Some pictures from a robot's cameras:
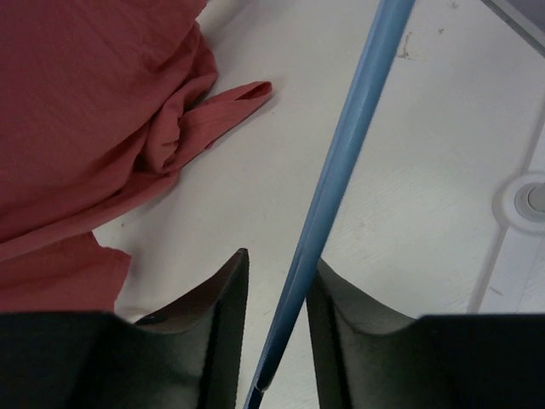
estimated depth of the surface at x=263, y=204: 42.0 cm
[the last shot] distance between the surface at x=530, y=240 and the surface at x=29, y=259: 48.0 cm
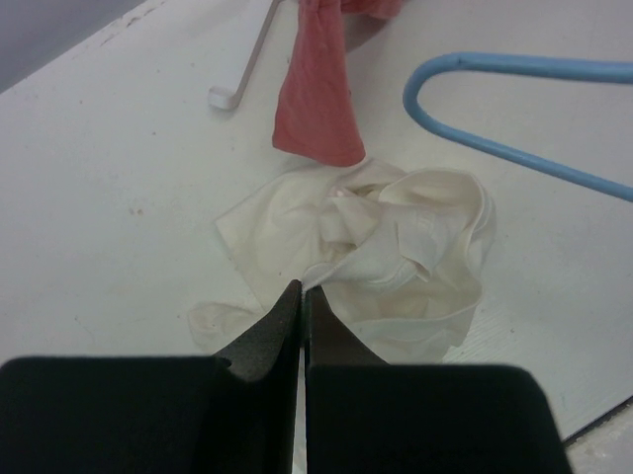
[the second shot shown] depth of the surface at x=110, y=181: 46.8 cm
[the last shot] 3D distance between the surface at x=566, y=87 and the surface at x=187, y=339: 52.0 cm
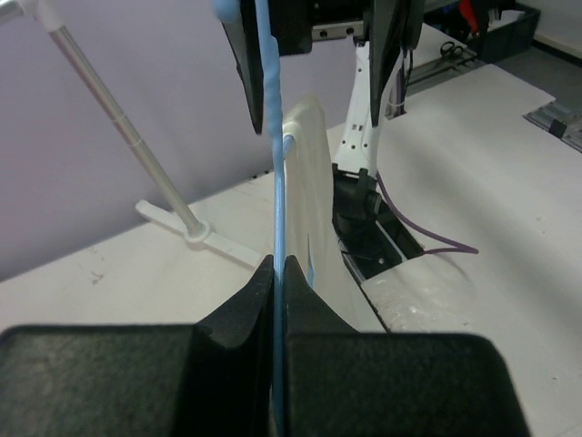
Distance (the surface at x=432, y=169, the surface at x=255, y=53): 57.1 cm
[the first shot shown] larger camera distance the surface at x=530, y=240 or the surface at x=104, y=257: the surface at x=104, y=257
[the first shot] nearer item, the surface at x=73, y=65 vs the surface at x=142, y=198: the surface at x=73, y=65
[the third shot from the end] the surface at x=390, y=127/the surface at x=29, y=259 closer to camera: the surface at x=29, y=259
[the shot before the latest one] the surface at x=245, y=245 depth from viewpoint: 44.2 cm
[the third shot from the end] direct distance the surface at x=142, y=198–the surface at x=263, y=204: 14.5 cm
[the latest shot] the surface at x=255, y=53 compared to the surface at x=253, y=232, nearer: the surface at x=255, y=53
